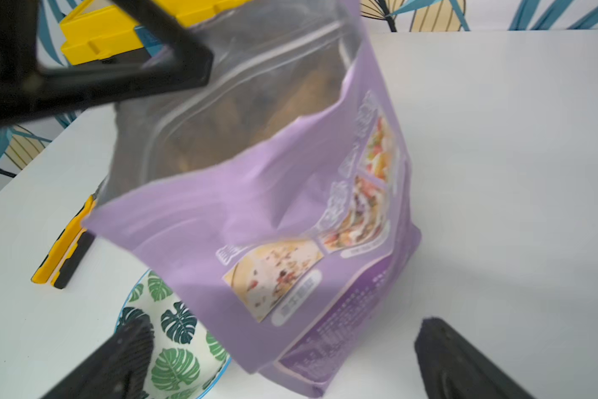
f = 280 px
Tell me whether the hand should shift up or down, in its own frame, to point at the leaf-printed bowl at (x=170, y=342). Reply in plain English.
It's down.
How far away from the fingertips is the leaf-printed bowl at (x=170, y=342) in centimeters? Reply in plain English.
About 22.7 centimeters straight-line.
